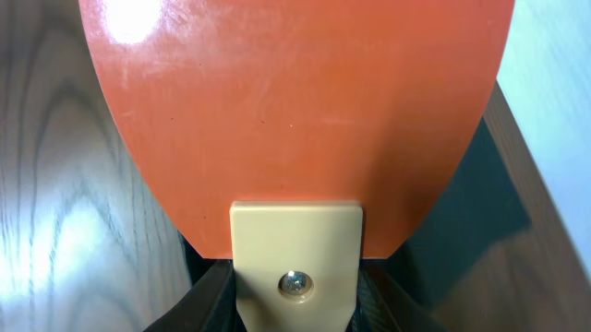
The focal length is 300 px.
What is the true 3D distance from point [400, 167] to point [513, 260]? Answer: 16.9 in.
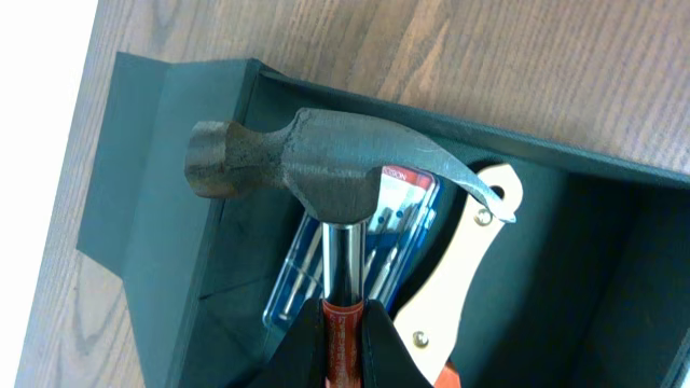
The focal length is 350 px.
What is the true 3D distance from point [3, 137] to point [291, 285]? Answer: 12.5 in.
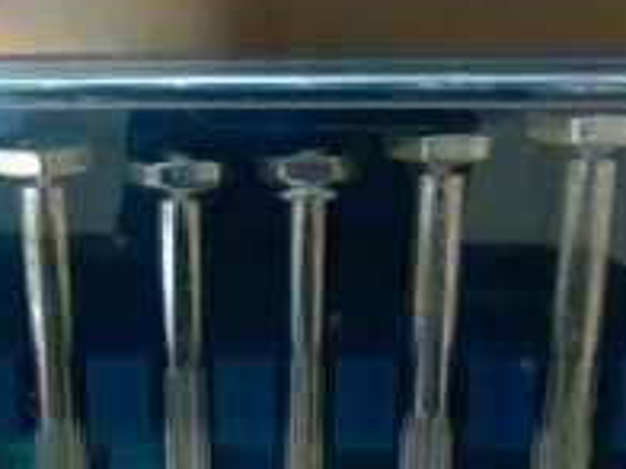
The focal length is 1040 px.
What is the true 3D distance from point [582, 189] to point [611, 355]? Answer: 0.5 in.
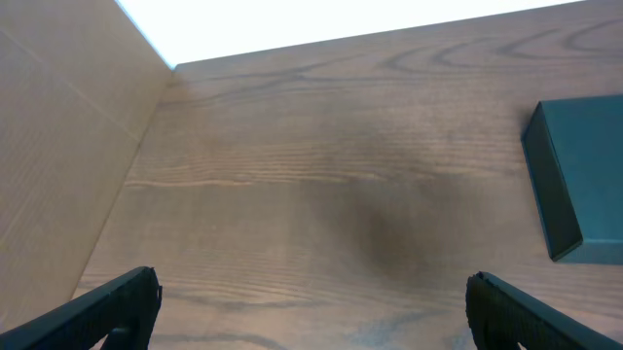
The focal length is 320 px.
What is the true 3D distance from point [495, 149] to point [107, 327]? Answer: 19.8 in.
